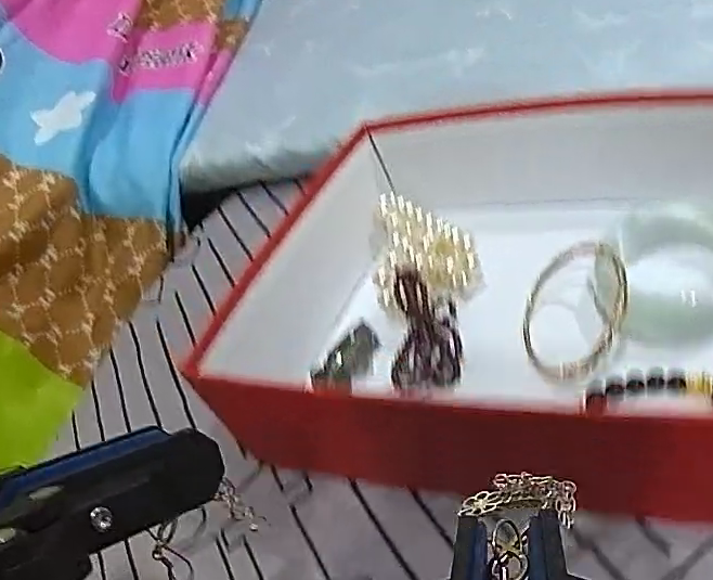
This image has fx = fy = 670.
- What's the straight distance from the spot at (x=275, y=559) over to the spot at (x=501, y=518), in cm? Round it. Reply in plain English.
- As the crow flies, the spot at (x=275, y=559) to the spot at (x=501, y=518) is 16 cm.
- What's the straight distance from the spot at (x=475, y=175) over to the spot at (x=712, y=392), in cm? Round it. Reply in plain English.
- As the crow flies, the spot at (x=475, y=175) to the spot at (x=712, y=392) is 18 cm.
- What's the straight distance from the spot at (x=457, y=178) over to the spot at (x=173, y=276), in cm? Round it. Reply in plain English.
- As the crow flies, the spot at (x=457, y=178) to the spot at (x=173, y=276) is 22 cm.
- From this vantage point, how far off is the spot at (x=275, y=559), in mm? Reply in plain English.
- In camera coordinates, the spot at (x=275, y=559) has a depth of 261 mm.
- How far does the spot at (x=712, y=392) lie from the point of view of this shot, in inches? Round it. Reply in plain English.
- The spot at (x=712, y=392) appears at a camera distance of 9 in.
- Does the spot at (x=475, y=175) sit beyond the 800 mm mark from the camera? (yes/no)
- no
